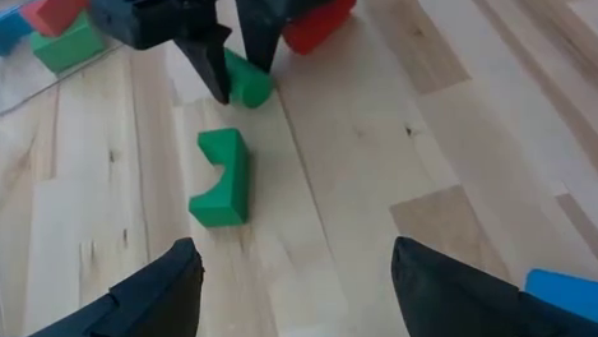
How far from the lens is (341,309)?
23.8cm

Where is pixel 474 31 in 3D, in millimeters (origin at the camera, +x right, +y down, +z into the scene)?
(131, -102, 328)

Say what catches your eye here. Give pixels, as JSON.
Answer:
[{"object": "green arch-shaped block", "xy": [219, 176]}]

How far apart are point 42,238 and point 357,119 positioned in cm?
25.6

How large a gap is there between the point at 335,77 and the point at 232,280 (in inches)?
6.85

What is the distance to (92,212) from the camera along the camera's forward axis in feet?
0.996

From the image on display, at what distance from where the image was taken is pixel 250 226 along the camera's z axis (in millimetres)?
276

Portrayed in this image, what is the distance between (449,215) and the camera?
0.845 feet

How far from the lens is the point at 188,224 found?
0.933ft

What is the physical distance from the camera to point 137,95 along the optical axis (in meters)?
0.361

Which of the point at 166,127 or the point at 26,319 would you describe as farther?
the point at 166,127

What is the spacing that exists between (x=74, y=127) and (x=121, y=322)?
349 millimetres

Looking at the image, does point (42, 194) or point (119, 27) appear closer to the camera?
point (119, 27)

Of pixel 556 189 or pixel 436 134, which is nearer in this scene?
pixel 556 189

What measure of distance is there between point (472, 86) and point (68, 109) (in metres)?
0.343

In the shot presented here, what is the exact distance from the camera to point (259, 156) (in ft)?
0.997

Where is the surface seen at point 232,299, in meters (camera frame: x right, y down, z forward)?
(-0.042, 0.082, 0.251)

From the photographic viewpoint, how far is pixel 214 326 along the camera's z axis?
0.244 m
